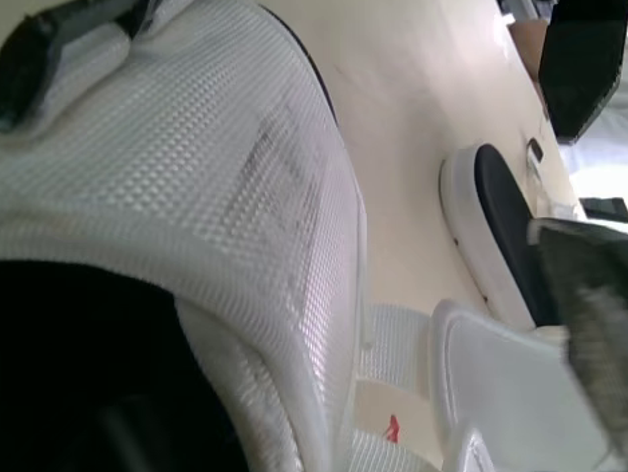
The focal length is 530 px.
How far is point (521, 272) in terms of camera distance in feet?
0.987

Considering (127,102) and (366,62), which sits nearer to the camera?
(127,102)

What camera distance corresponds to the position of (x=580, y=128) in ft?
0.569

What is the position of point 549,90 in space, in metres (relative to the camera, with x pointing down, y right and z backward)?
(-0.052, 0.085, -0.182)

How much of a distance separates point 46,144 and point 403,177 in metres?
0.216

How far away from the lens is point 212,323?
78 millimetres

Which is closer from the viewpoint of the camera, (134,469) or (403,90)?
(134,469)

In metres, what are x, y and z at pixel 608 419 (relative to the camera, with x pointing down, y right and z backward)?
(0.029, 0.047, -0.080)

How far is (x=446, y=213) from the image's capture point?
30.0 centimetres

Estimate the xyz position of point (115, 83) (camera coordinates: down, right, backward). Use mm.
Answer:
(-24, -31, -82)

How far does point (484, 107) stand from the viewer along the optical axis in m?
0.427

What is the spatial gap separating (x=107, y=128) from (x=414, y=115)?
9.86 inches

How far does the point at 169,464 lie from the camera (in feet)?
0.254

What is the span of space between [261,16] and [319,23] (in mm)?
137

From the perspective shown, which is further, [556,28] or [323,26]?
[323,26]

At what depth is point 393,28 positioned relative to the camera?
31.4 centimetres

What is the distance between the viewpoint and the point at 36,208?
0.228 feet

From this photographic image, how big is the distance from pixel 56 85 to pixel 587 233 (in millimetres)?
85

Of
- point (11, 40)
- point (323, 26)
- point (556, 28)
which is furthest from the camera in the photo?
point (323, 26)

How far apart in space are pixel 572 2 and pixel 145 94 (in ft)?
0.579

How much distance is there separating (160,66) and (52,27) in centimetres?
2.0

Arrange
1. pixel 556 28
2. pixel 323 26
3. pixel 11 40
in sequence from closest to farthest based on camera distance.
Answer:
pixel 11 40 < pixel 556 28 < pixel 323 26

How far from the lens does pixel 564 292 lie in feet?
0.304
